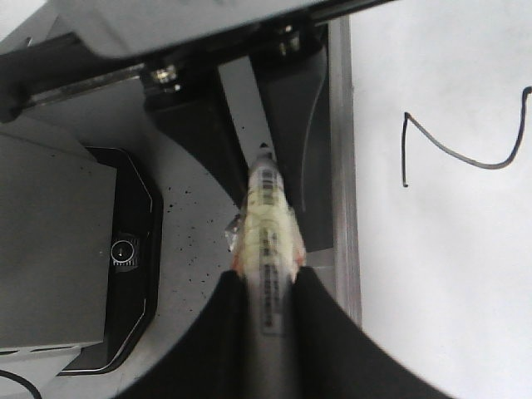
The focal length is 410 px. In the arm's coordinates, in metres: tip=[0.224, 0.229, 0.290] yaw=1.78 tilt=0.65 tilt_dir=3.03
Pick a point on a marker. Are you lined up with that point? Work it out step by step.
Marker: pixel (268, 224)
Where the gripper would land if it went straight down: (271, 301)
Error right in the picture ≈ 0.001 m
Error up in the picture ≈ 0.023 m
Picture right, in the arm's axes = (cos(yaw), sin(yaw)) = (cos(1.78), sin(1.78)) = (-0.208, 0.978)
Picture up, in the arm's axes = (-sin(yaw), cos(yaw)) = (-0.978, -0.208)
Move = error right * picture right + error up * picture up = 0.001 * (-0.208, 0.978) + 0.023 * (-0.978, -0.208) = (-0.023, -0.004) m
Target = tip + move = (0.224, 0.229) + (-0.023, -0.004) = (0.201, 0.225) m
Length of the move = sqrt((-0.023)^2 + (-0.004)^2) = 0.023 m
Lined up (within 0.02 m)? 0.023 >= 0.02, so no
